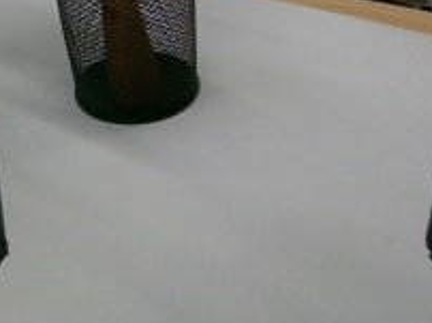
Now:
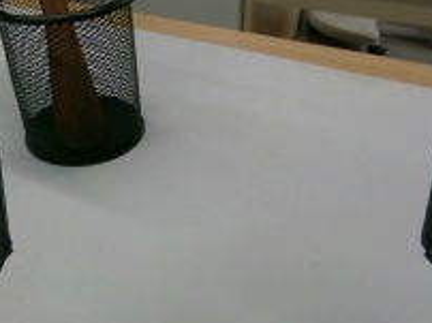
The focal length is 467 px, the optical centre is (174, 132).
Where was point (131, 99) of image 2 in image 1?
[188, 55]
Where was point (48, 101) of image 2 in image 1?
[100, 55]
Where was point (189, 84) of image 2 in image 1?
[244, 41]
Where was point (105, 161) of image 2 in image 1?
[158, 120]
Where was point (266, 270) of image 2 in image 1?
[334, 244]
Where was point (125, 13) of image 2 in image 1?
out of view
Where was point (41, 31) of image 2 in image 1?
out of view
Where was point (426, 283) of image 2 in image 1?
out of view
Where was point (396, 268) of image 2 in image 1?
out of view
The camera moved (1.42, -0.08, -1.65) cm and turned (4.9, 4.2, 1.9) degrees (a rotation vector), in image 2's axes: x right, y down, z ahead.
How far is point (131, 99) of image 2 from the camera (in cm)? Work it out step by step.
In image 1: (188, 55)
Lens distortion: small
Corrected for the turn = (188, 55) rotated by (-4.9, -4.2, -1.9) degrees = (152, 96)
Disparity in x = 152 − 131 = 21 px
Pixels from centre = 152 − 174 = -22 px
Depth = (focal length × move right − pixels from centre × move ahead) / disparity = (467 × 1.42 − (-22) × (-1.65)) / 21 = (663.14 − 36.3) / 21 = 626.84 / 21 = 29.8 cm
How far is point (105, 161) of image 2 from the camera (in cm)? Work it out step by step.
In image 1: (158, 120)
Lens distortion: small
Corrected for the turn = (158, 120) rotated by (-4.9, -4.2, -1.9) degrees = (124, 161)
Disparity in x = 124 − 105 = 19 px
Pixels from centre = 124 − 174 = -50 px
Depth = (focal length × move right − pixels from centre × move ahead) / disparity = (467 × 1.42 − (-50) × (-1.65)) / 19 = (663.14 − 82.5) / 19 = 580.64 / 19 = 30.6 cm
